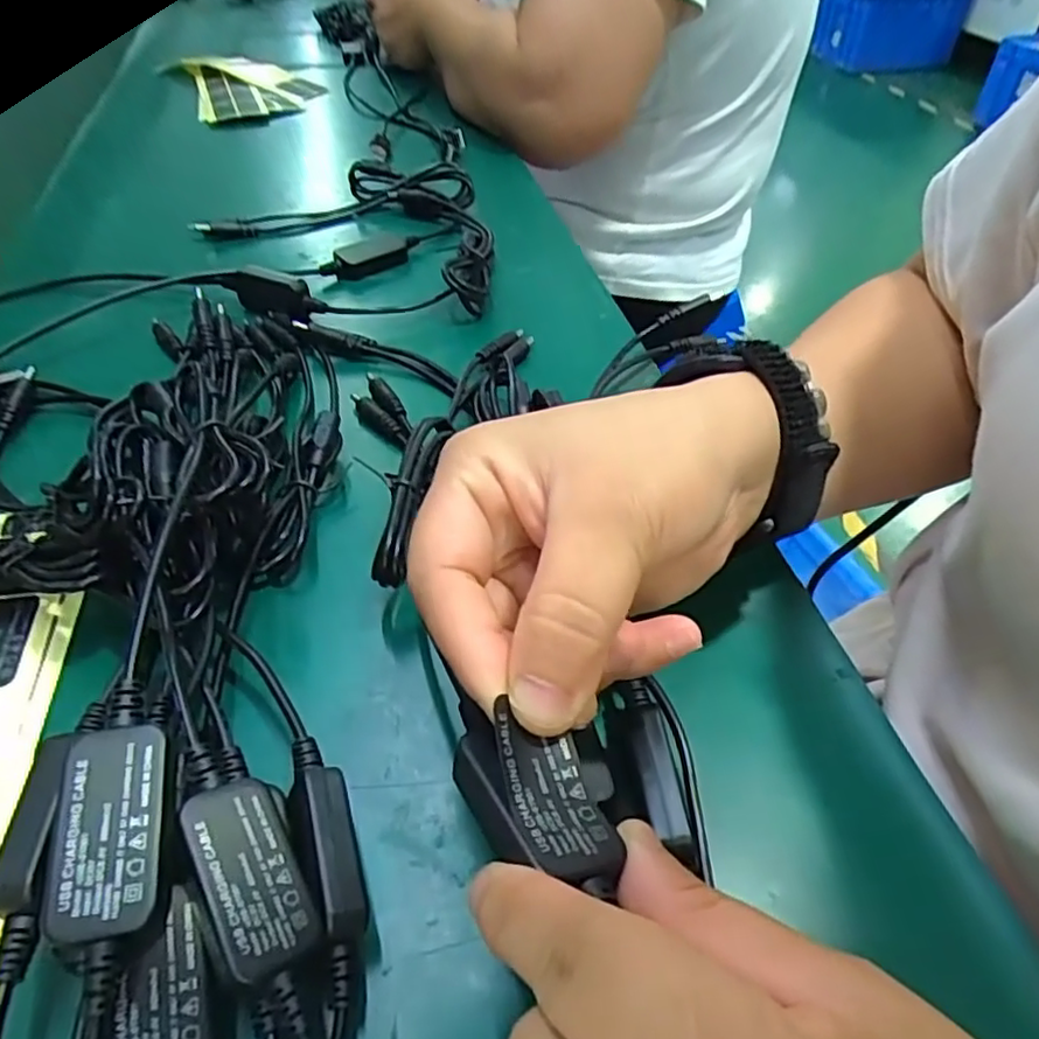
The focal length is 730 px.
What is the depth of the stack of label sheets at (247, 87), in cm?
72.1
